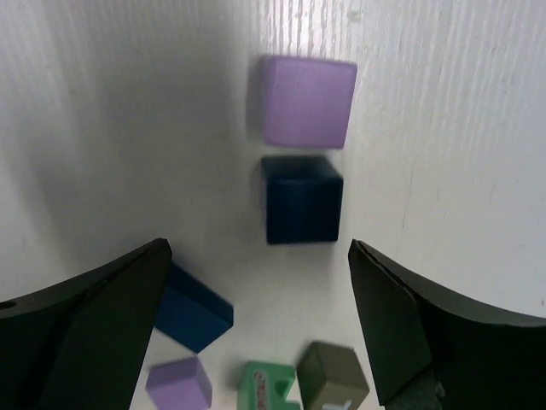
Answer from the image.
<question>To decrease the gap between the olive block at <334, 376> and the smaller lilac cube at <178, 384> by moving only the olive block at <334, 376>, do I sweep it left or right in the image?</question>
<answer>Left</answer>
<question>In a horizontally mirrored copy of this shot, the olive block at <334, 376> sits on which side of the blue brick at <192, 312>, right or left?</question>
<answer>Left</answer>
<question>If you're looking at the smaller lilac cube at <178, 384> in the image and want to look at the green block at <270, 386> next, which way do you shift your gaze, right or left?</question>
<answer>Right</answer>
<question>Put a dot at the midpoint of the blue brick at <192, 312> and the dark blue cube at <301, 199>: is the blue brick at <192, 312> to the dot's right or left?</question>
<answer>Left</answer>
<question>Using top-left origin pixel coordinates, which of the blue brick at <192, 312> or the smaller lilac cube at <178, 384> has the maximum vertical coordinate?</question>
<answer>The smaller lilac cube</answer>
